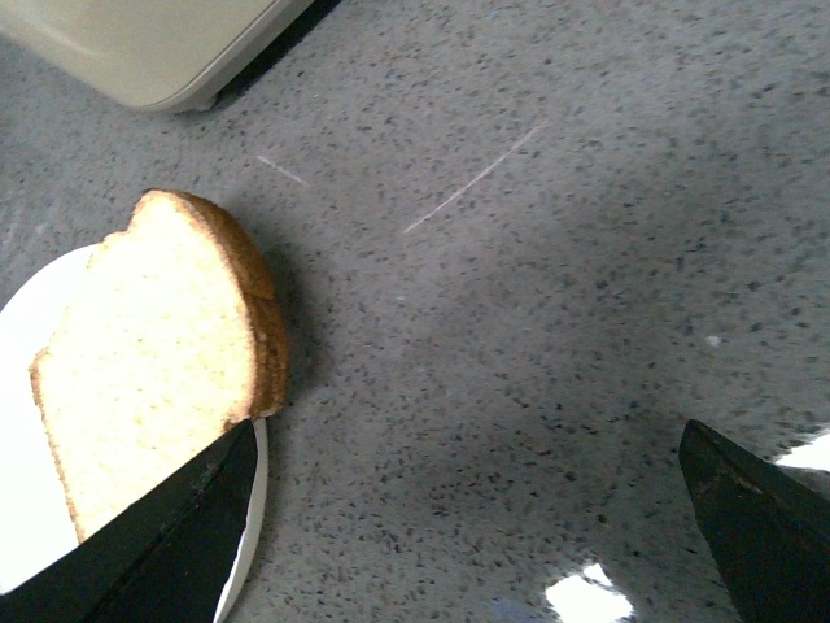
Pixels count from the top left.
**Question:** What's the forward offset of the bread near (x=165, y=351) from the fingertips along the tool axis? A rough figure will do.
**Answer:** Roughly 0.07 m ahead of the tips.

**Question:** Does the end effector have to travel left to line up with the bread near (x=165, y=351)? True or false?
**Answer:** True

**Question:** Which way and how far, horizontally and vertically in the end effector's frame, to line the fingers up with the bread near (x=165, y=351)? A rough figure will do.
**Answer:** Shift 0.09 m left and 0.03 m down.

